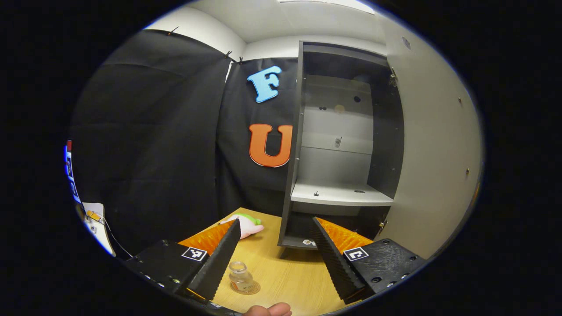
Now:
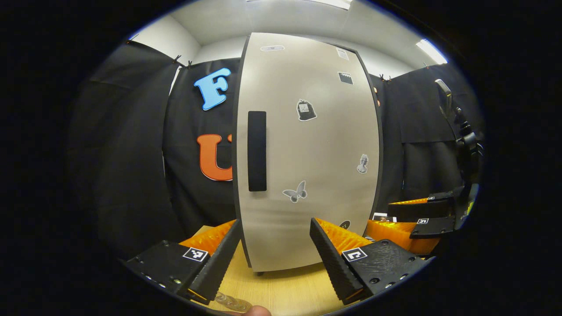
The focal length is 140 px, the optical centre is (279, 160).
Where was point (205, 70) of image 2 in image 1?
[257, 66]
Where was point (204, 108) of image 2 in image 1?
[258, 100]
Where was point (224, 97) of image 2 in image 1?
[276, 92]
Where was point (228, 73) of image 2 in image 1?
[279, 70]
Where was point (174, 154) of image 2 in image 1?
[225, 138]
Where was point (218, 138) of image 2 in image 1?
[269, 127]
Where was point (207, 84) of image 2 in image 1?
[259, 79]
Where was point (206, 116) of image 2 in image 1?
[259, 107]
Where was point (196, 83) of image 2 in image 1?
[250, 78]
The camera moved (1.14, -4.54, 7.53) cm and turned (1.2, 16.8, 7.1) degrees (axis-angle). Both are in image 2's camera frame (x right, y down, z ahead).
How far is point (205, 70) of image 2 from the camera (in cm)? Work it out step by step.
Match in image 1: (257, 66)
Lens distortion: too large to triangulate
Depth ≈ 68.7 cm
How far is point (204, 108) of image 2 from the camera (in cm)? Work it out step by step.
Match in image 1: (258, 100)
Lens distortion: too large to triangulate
Depth ≈ 71.2 cm
